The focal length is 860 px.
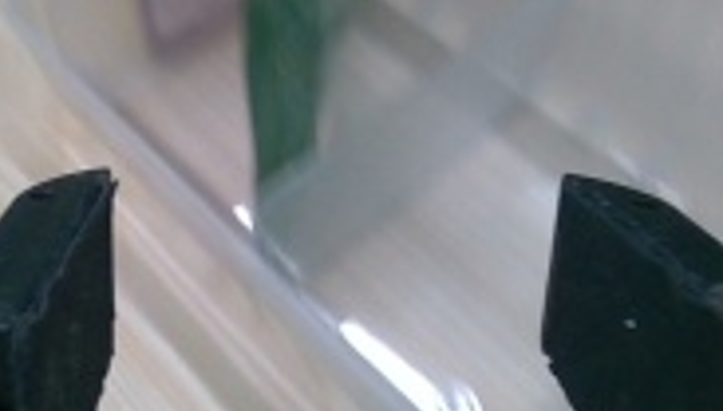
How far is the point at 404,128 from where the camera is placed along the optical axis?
25.8cm

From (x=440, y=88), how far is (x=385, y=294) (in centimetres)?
6.7

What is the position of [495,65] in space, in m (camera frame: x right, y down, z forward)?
(0.042, -0.045, 0.279)

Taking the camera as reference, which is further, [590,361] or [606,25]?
[606,25]

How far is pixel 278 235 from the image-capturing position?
0.24 metres

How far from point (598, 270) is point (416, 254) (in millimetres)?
190

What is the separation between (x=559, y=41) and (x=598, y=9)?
0.02 metres

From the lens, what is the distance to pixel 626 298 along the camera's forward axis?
0.290 ft

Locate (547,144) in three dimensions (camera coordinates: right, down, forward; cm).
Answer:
(6.3, -2.2, 30.9)

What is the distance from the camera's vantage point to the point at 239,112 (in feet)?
1.03

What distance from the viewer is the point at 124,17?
288 mm

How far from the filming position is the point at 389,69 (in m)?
0.33

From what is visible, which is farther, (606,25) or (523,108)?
(523,108)

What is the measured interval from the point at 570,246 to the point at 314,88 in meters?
0.14

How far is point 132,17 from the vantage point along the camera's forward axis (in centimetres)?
29.1

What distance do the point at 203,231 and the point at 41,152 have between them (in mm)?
96

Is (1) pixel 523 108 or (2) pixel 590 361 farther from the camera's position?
(1) pixel 523 108

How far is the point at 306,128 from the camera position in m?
0.23

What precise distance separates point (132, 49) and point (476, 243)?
0.14 metres

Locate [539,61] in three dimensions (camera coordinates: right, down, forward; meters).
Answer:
(0.060, -0.050, 0.305)

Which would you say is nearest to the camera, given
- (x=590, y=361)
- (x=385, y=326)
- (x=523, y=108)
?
(x=590, y=361)

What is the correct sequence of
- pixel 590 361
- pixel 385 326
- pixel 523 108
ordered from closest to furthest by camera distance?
pixel 590 361, pixel 385 326, pixel 523 108

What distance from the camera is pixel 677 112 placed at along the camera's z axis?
0.28 meters
